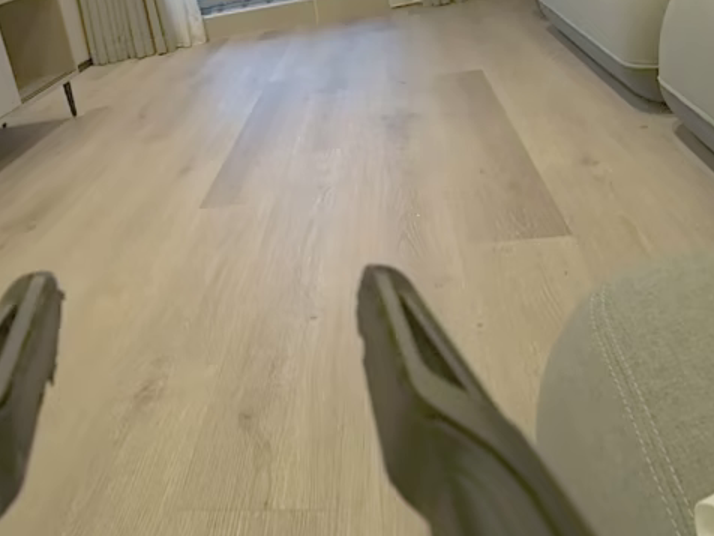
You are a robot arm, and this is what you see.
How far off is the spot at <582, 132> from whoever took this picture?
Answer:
1.7 m
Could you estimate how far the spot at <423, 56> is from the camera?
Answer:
2.6 m
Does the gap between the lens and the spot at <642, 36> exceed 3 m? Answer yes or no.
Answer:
no
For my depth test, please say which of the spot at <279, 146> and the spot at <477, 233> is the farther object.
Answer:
the spot at <279, 146>
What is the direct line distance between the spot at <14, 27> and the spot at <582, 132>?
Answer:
1.8 m
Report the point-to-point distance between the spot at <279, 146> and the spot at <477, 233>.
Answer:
0.8 m
